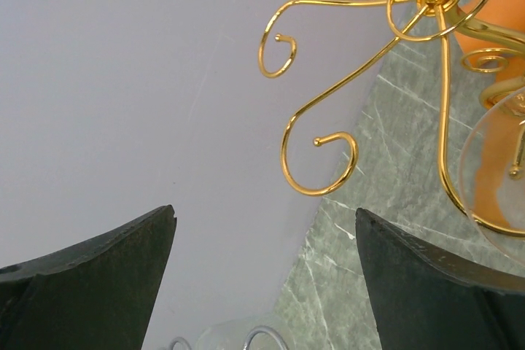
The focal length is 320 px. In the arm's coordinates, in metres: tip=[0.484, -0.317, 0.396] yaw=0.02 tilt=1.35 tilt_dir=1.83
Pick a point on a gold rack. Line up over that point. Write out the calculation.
Gold rack: at (518, 45)
Going straight down, the gripper lands at: (488, 264)
Offset right in the image ≈ 0.102 m
Offset up in the image ≈ 0.110 m
Image right, in the arm's axes = (cos(yaw), sin(yaw)) = (cos(0.02), sin(0.02)) = (1.000, 0.020)
Image up, in the arm's axes = (-sin(yaw), cos(yaw)) = (-0.020, 1.000)
Move = offset right × image right + offset up × image up = 0.102 × (1.000, 0.020) + 0.110 × (-0.020, 1.000) = (0.100, 0.112) m
New position = tip + move = (0.484, -0.317) + (0.100, 0.112) = (0.584, -0.205) m
Distance to move = √(0.100² + 0.112²) = 0.150 m
Lined up to begin with (within 0.02 m)? 0.150 ≥ 0.02, so no
